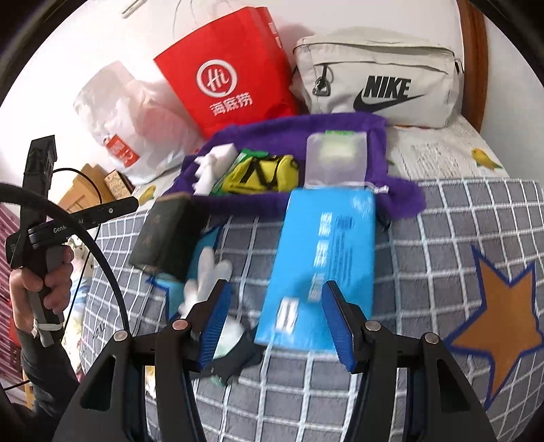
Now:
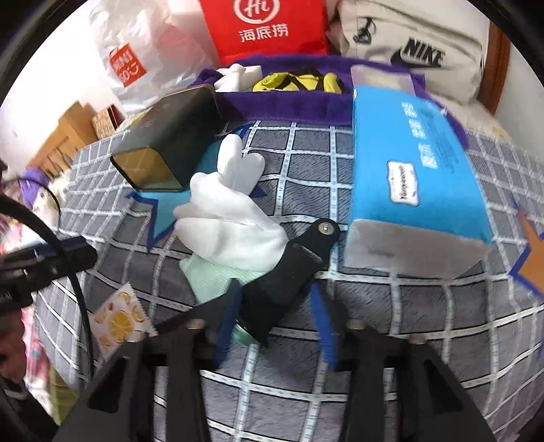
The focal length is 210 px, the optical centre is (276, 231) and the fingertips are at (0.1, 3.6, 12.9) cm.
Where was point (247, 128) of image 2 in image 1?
[222, 226]
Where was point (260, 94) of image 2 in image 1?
[226, 196]
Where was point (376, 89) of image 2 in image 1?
[310, 190]
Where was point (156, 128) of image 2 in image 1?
[154, 246]
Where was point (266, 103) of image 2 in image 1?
[233, 203]
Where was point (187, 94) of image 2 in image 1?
[171, 206]
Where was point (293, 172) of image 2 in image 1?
[252, 272]
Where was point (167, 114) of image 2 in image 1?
[160, 230]
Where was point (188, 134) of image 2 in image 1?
[178, 243]
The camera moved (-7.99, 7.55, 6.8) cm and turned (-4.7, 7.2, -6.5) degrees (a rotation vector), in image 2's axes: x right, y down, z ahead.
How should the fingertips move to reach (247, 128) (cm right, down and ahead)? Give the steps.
Match in image 1: (222, 226)
Lens distortion: too large to triangulate
Estimated depth ≈ 21.9 cm
Right of the camera ≈ -3.4 cm
Down from the camera ≈ -11.9 cm
From the fingertips = (right, down, depth) - fingertips = (-3.4, -11.9, 21.9) - (0.1, 3.6, 12.9) = (-3.5, -15.5, 9.0) cm
Is that point where the fingertips would close? no
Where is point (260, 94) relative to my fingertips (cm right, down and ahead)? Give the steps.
Match in image 1: (226, 196)
Lens distortion: too large to triangulate
Estimated depth ≈ 19.6 cm
Right of the camera ≈ -1.8 cm
Down from the camera ≈ -15.3 cm
From the fingertips = (right, down, depth) - fingertips = (-1.8, -15.3, 19.6) - (0.1, 3.6, 12.9) = (-1.9, -18.9, 6.7) cm
Is that point where the fingertips would close? no
